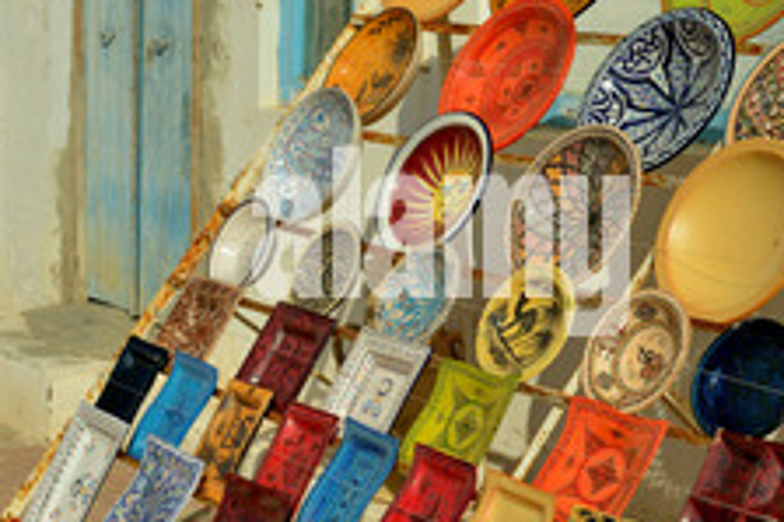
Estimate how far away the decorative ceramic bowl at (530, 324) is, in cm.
349.6
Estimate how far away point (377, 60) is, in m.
4.273
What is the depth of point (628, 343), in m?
3.258
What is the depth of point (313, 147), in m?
4.184
